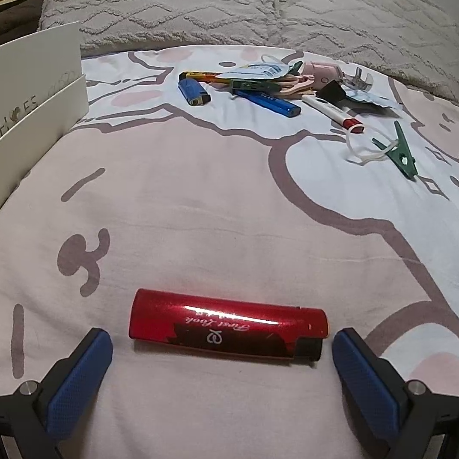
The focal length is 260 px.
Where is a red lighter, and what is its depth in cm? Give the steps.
Position in the image: (228, 332)
Edge pixels: (226, 355), (232, 300)
Apparent size = √((232 - 226)² + (355 - 300)²) = 55 px
Real size ≈ 2.0 cm
Depth = focal length × real size / apparent size = 260 × 2.0 / 55 = 9.5 cm
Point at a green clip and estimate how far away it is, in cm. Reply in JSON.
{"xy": [400, 151], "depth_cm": 16.2}
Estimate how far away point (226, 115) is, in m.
0.204
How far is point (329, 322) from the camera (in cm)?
9.6
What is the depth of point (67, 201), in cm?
13.8
